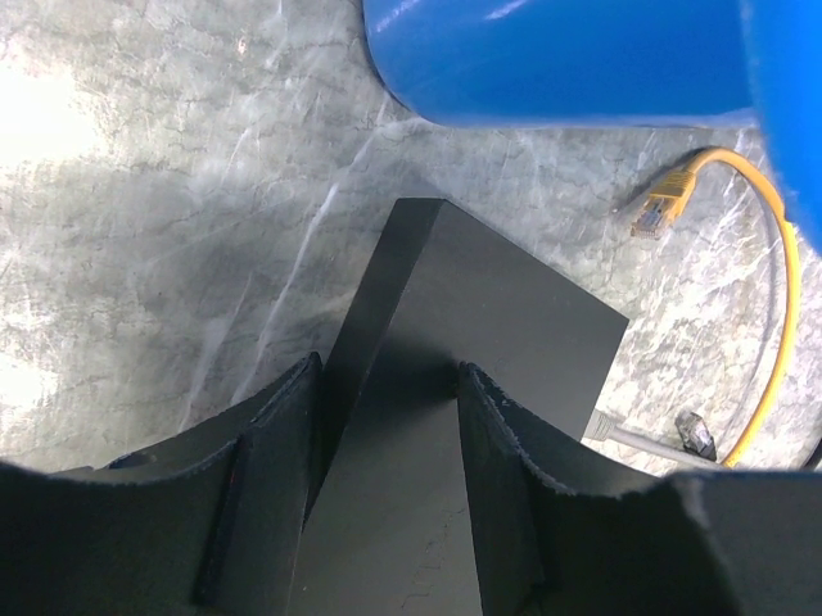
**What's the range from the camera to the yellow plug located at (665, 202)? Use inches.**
8.0

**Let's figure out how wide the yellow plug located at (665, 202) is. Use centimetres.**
1.4

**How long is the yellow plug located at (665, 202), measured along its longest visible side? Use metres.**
0.033

